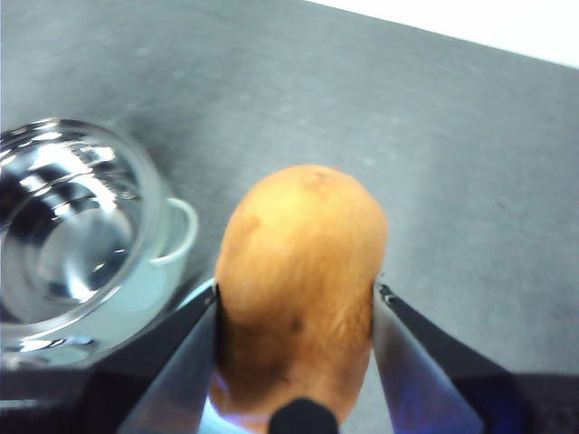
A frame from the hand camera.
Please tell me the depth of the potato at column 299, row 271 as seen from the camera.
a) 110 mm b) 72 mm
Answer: a)
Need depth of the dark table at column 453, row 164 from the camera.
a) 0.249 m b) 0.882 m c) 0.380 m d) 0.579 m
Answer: d)
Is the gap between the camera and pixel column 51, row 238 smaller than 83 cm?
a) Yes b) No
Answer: a)
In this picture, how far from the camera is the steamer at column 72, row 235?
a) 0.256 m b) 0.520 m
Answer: b)
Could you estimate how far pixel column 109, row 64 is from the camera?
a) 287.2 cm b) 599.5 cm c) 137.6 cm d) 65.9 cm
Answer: d)
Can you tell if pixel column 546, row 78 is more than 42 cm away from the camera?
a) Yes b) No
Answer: a)
